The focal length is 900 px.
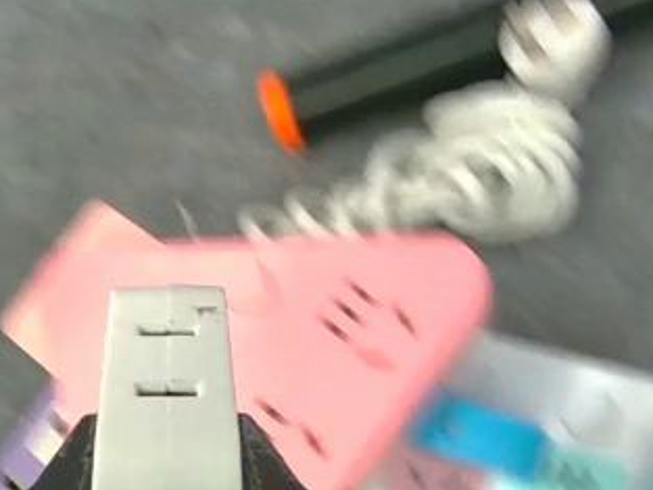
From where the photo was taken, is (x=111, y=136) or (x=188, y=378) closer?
(x=188, y=378)

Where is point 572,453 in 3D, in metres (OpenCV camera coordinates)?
(0.082, 0.071, 0.316)

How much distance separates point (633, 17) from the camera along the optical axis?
1.235 feet

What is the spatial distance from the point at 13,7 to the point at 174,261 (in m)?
0.29

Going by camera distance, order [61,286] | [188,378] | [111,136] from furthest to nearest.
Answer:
[111,136] > [61,286] > [188,378]

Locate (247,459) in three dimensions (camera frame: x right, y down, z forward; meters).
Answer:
(-0.010, 0.028, 0.114)

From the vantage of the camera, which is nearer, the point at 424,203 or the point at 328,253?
the point at 328,253

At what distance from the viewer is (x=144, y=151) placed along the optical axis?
0.43 metres

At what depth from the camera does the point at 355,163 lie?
0.41 metres

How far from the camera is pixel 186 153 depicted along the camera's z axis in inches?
16.87

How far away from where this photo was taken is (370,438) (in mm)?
244

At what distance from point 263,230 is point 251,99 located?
0.07 m

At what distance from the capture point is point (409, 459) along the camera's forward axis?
0.33 meters

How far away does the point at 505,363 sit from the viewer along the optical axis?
1.089ft

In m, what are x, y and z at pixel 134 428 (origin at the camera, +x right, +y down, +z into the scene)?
(-0.022, 0.021, 0.099)

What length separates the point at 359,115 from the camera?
1.288 ft

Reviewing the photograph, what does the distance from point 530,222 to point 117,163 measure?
194 mm

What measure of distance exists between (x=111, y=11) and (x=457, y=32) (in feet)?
0.62

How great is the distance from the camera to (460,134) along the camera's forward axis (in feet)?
1.18

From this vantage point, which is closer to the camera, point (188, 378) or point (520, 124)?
point (188, 378)

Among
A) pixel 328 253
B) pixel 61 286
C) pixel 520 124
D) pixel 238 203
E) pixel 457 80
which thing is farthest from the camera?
pixel 238 203

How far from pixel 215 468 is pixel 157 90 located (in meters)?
0.37

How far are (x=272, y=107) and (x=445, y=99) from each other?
2.82 inches
